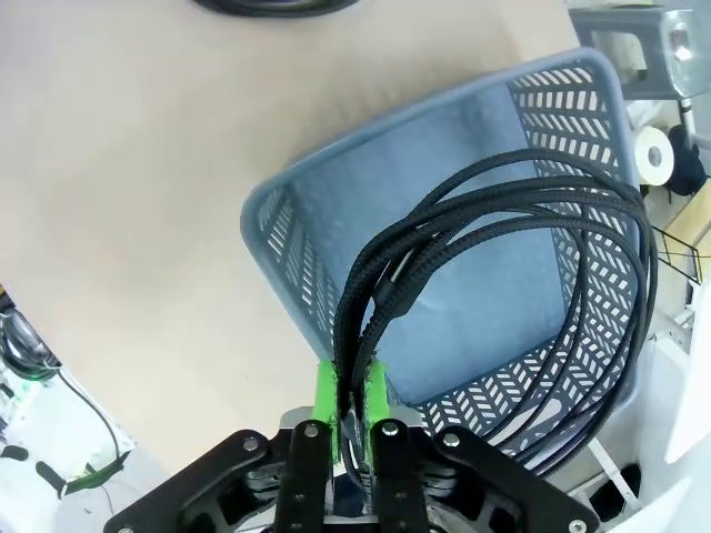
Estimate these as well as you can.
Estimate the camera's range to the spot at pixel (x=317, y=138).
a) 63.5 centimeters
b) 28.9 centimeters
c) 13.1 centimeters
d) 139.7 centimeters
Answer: b
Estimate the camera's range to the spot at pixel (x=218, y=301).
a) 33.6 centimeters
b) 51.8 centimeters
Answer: a
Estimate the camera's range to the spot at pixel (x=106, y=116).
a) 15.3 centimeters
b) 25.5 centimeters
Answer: b
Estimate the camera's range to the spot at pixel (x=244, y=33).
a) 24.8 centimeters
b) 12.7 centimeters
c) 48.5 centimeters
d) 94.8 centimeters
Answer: a
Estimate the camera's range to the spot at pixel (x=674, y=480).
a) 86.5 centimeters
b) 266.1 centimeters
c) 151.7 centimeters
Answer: c
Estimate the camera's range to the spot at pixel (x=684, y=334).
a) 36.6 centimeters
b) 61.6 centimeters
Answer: b
